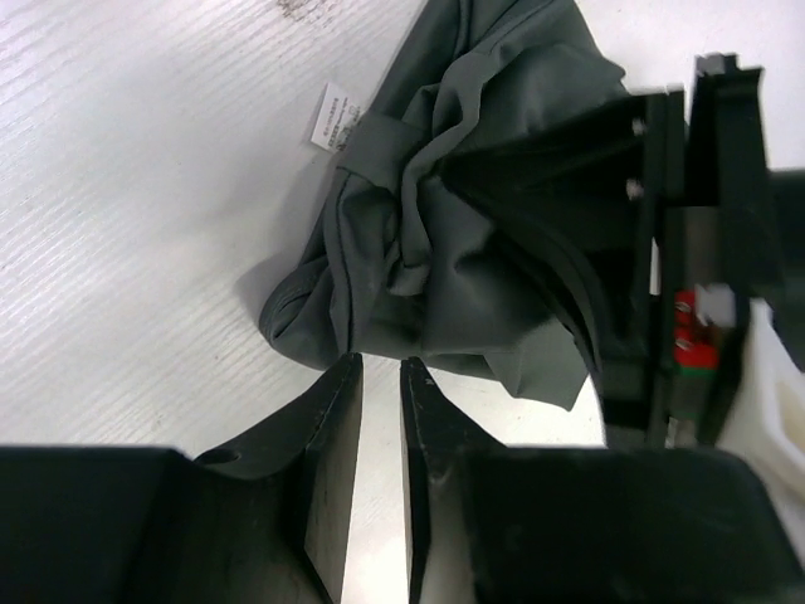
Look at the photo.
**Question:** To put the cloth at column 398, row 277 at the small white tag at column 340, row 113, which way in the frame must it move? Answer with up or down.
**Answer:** Up.

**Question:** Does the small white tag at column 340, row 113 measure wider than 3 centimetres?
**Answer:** No.

